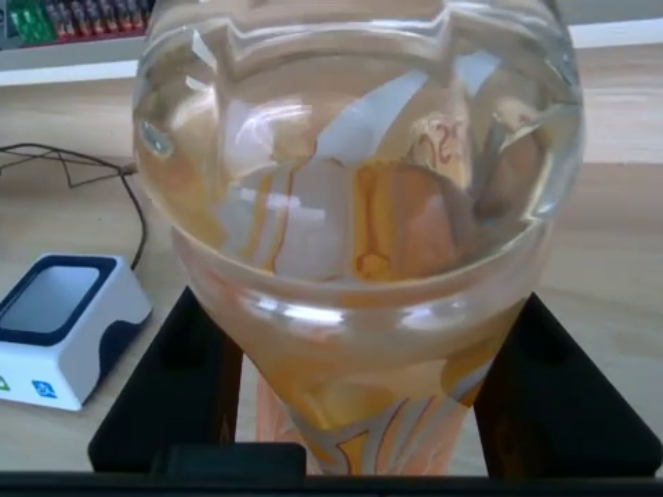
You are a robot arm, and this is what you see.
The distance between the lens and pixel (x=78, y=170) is 72 centimeters.
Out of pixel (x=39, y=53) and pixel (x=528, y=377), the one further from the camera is pixel (x=39, y=53).
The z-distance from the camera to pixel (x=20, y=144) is 71 centimeters.
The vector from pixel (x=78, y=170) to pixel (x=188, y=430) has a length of 77 centimeters.
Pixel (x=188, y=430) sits 7 centimeters from the camera.
